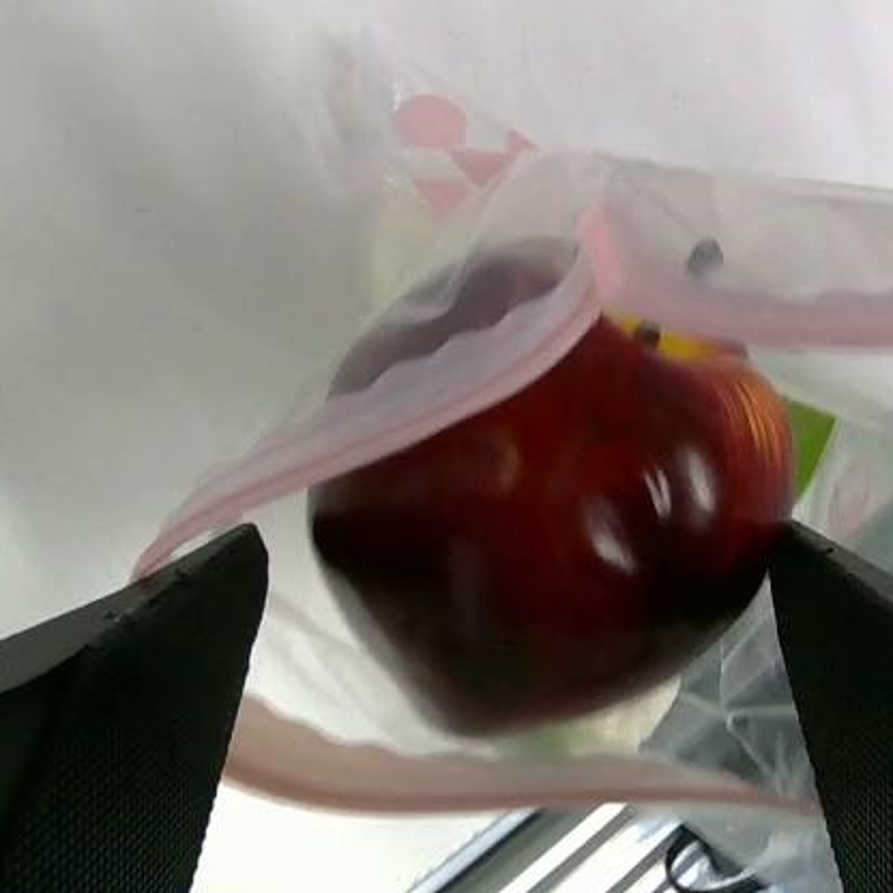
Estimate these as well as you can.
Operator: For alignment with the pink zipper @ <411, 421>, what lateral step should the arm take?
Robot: 1.5 centimeters to the left
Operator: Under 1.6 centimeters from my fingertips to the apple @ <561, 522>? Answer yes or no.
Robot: no
